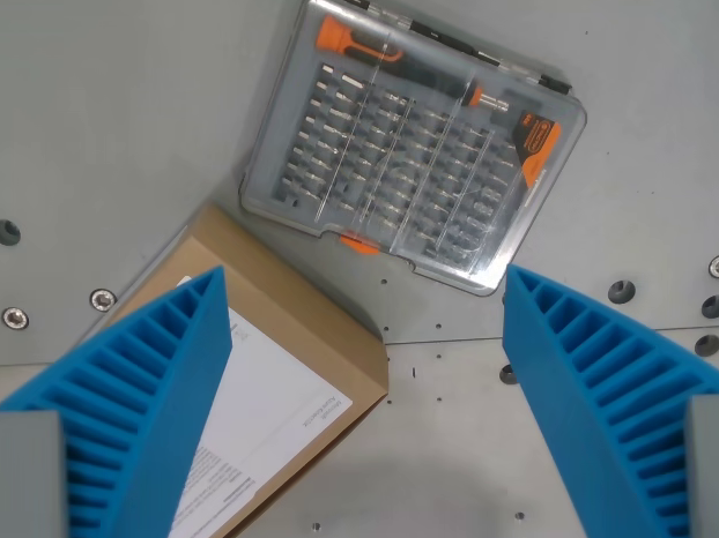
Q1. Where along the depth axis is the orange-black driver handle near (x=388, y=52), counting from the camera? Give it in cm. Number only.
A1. 38.9

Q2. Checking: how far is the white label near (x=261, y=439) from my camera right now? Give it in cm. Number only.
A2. 44.0

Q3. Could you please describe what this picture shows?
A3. A gripper with two blue ribbed fingers is above a grey surface with holes and screws, where a clear plastic case of screwdriver bits lies near a brown cardboard box with a white label.

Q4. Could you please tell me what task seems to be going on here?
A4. Possibly getting ready to pick something up

